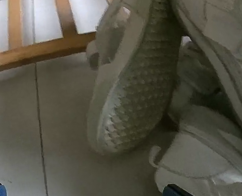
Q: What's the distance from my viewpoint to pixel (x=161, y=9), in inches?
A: About 9.8 inches
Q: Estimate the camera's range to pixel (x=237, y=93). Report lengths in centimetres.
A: About 19.6 centimetres
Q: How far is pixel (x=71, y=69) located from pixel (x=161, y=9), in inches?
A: About 6.1 inches
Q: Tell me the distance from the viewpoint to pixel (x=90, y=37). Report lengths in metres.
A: About 0.312 metres
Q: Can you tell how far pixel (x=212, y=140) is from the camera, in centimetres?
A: About 21.1 centimetres
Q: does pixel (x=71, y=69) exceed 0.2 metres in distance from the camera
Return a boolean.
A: True
